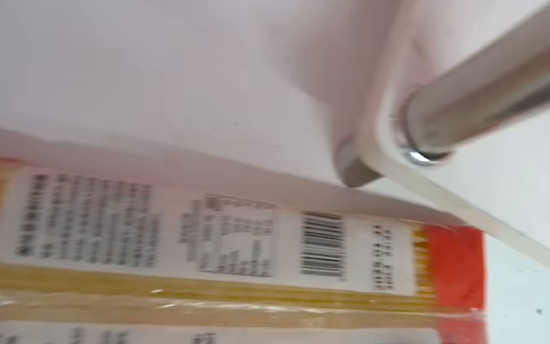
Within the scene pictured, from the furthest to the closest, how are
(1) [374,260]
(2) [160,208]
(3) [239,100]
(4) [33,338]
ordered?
(3) [239,100] > (1) [374,260] > (2) [160,208] > (4) [33,338]

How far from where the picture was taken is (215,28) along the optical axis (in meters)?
0.223

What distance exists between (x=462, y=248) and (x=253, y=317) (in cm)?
11.2

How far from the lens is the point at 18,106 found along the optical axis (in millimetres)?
193

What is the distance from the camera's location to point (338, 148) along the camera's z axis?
0.225 meters

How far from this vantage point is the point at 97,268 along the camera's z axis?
160 mm

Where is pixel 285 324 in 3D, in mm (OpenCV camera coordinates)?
(5, 58, 176)

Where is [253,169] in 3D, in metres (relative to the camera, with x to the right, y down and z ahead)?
(-0.009, -0.001, 0.216)

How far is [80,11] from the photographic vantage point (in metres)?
0.207

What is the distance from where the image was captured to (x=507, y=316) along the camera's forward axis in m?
0.241

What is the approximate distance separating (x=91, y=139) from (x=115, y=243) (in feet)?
0.177

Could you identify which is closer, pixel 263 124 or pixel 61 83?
pixel 61 83

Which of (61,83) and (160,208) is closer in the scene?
(160,208)

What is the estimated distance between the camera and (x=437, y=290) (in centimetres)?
20.0

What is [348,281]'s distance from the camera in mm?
188

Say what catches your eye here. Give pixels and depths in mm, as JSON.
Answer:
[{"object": "red-ended packet", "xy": [179, 289], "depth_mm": 167}]

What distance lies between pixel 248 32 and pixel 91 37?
69mm

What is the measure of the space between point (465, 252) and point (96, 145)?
17.7 cm
